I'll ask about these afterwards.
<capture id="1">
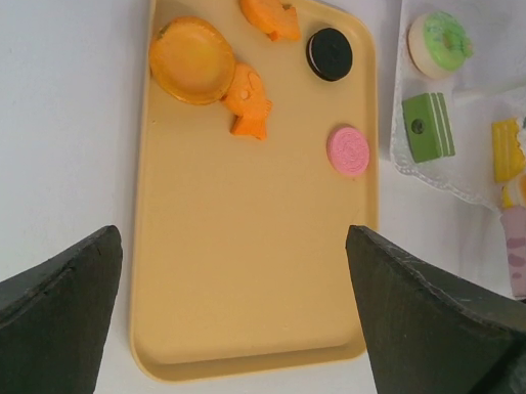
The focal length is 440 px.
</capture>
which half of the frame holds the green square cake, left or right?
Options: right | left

right

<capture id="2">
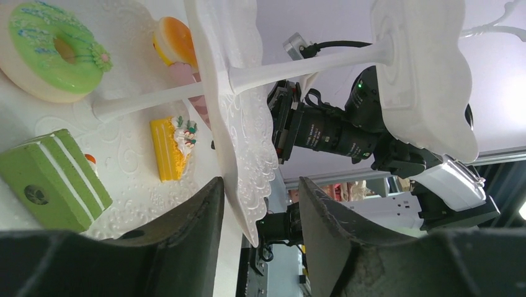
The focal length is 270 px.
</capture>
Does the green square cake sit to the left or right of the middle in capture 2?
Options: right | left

left

